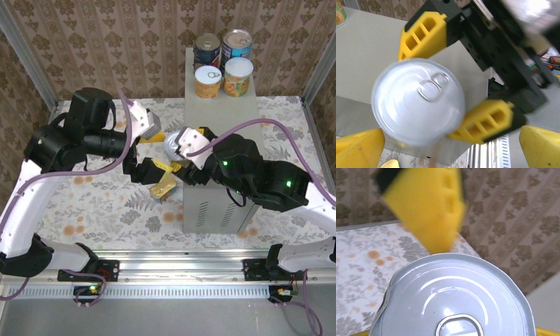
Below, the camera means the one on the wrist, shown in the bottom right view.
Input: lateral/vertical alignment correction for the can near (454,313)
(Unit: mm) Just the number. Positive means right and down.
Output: (1, -19)
